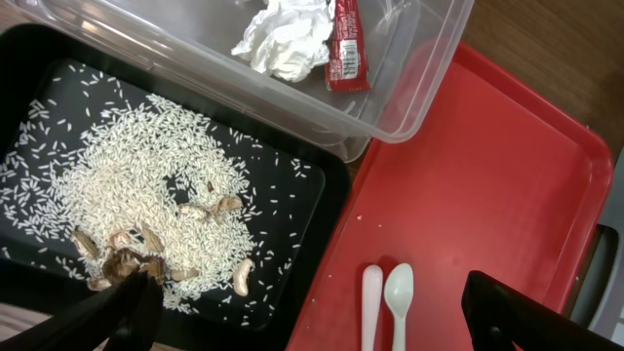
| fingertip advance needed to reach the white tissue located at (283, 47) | 21 centimeters |
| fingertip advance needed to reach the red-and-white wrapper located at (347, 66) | 22 centimeters |
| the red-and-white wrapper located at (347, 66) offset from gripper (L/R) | 3 centimeters right |
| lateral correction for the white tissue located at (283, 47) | left |
